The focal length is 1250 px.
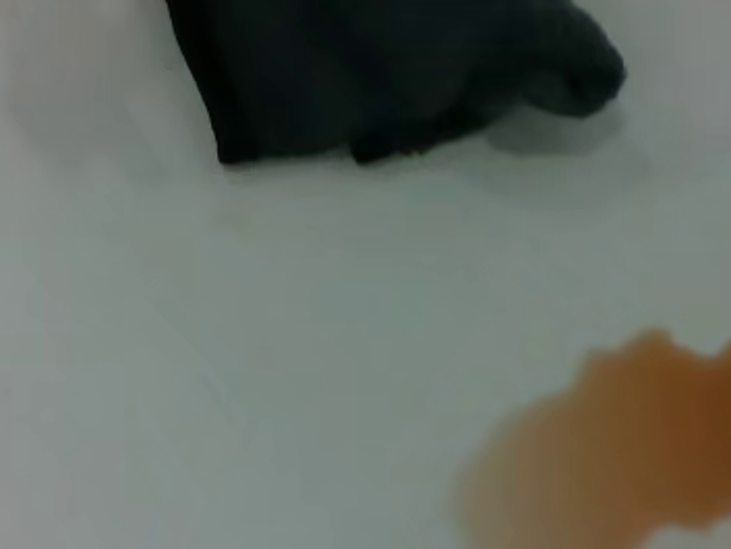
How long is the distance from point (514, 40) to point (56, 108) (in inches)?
4.08

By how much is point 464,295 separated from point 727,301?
0.190 ft

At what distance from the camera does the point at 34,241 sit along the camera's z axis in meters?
0.268

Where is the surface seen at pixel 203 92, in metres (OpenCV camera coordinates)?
(-0.036, -0.040, 0.283)

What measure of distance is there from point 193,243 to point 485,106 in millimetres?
69

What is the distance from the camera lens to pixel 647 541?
245mm

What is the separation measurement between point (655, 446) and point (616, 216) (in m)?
0.055

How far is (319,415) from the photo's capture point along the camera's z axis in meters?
0.253

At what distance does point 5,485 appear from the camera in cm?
24.2

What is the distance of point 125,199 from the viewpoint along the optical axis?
27.5 cm

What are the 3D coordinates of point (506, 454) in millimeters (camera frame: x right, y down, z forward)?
(29, 37, 252)

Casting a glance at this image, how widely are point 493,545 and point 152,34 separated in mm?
143

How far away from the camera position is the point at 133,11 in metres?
0.301

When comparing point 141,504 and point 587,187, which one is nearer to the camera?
point 141,504

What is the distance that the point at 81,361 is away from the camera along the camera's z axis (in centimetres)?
25.5

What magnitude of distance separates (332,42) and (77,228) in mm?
67

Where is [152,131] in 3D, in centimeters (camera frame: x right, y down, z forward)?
(-4.7, -3.2, 28.4)

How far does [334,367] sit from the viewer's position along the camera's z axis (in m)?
0.258

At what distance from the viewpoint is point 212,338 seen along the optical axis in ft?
0.851

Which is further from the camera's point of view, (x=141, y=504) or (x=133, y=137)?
(x=133, y=137)
